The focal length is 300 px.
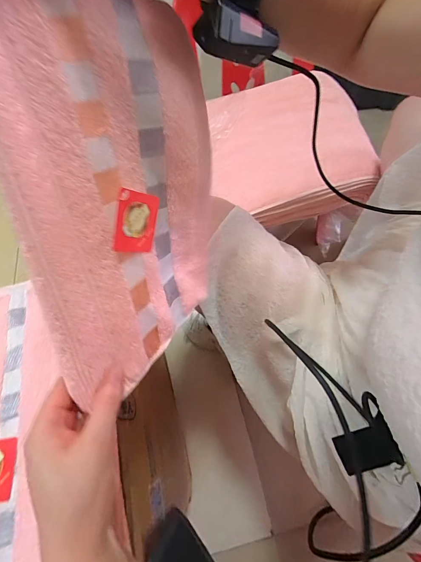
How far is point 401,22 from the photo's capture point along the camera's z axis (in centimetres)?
21.0

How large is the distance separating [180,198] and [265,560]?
778mm

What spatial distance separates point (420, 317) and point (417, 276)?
0.034 meters

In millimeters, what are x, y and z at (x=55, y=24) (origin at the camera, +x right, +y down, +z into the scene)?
(-96, -159, 155)

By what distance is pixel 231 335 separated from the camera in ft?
1.398

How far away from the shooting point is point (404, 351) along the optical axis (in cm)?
21.7

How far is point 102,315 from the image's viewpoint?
0.253m

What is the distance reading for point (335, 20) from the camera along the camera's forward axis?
22.0 cm

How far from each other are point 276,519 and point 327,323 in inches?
22.62

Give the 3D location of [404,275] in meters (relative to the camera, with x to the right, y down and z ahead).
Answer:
(0.150, -0.010, 0.246)

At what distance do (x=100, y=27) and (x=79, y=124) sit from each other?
0.064m

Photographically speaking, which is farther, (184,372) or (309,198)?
(184,372)

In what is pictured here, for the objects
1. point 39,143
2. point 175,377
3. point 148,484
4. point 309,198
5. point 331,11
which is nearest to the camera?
point 39,143

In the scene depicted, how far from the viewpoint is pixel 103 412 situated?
252mm

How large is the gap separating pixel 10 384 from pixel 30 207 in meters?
0.263

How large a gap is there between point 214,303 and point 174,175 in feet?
0.703

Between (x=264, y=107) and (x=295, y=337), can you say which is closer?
(x=295, y=337)

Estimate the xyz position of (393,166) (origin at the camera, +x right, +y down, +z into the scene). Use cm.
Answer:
(32.7, -21.5, 52.6)

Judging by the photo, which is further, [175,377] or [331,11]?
[175,377]

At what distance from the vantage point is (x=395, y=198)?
1.756 feet

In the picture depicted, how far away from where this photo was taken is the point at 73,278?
221 mm

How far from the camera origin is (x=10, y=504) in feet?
1.076

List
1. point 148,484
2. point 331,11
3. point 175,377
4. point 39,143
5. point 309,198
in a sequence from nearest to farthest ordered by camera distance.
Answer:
point 39,143
point 331,11
point 148,484
point 309,198
point 175,377
